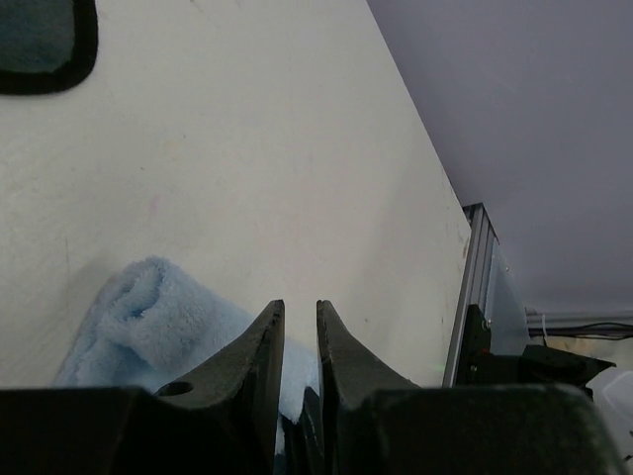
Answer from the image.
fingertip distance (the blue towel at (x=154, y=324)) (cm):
6.9
